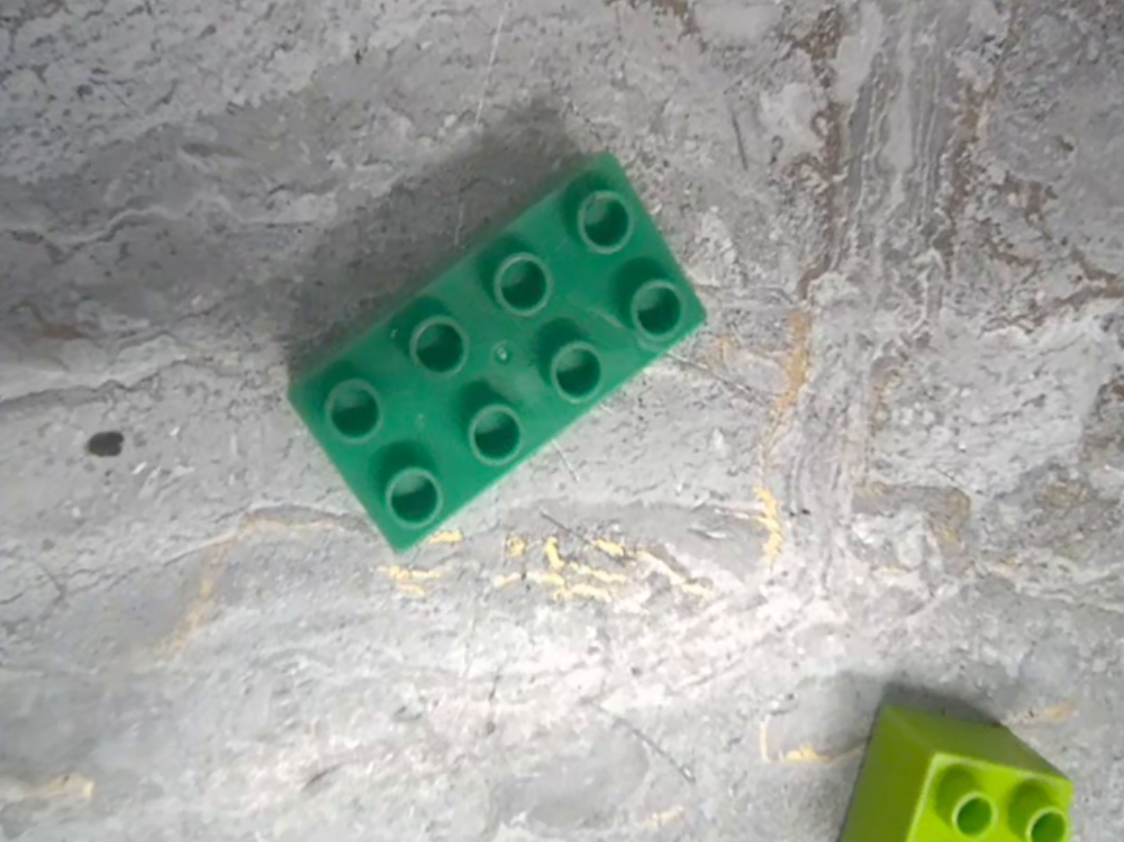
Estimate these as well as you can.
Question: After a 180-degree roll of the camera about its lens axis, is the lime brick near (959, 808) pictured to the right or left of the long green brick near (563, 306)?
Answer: Left

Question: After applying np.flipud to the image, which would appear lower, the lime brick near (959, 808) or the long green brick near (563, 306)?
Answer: The long green brick

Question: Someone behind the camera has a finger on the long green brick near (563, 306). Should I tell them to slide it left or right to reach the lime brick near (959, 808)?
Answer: Right

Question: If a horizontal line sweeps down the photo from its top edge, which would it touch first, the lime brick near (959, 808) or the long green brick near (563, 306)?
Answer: The long green brick

